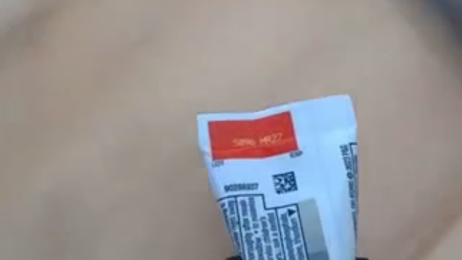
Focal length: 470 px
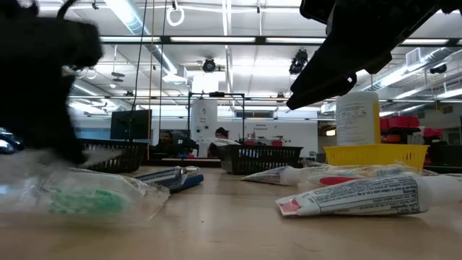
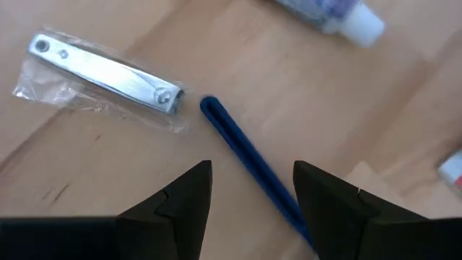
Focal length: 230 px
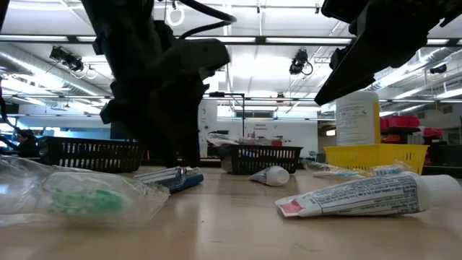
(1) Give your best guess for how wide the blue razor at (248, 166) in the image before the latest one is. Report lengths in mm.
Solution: 10 millimeters.
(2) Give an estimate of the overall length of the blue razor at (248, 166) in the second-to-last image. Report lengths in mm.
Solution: 82 millimeters.
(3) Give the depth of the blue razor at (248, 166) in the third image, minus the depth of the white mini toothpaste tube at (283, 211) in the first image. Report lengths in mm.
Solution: 28 millimeters.
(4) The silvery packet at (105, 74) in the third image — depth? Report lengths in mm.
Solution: 114 millimeters.
